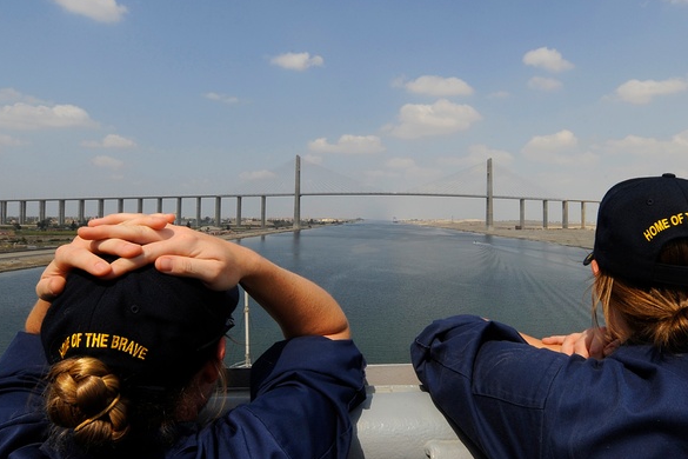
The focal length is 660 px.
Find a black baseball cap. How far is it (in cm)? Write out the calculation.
Position in the image: (139, 323)
Opposite edges: (42, 323), (231, 325)
Size in pixels = sqrt((231 - 42)**2 + (325 - 323)**2) = 189 px
Physical size ~ 18.0 cm
Distance from the camera = focal length * physical size / size in pixels = 660 * 18.0 / 189 = 62.9 cm
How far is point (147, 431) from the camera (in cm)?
63.3
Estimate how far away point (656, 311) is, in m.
0.710
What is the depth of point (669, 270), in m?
0.705
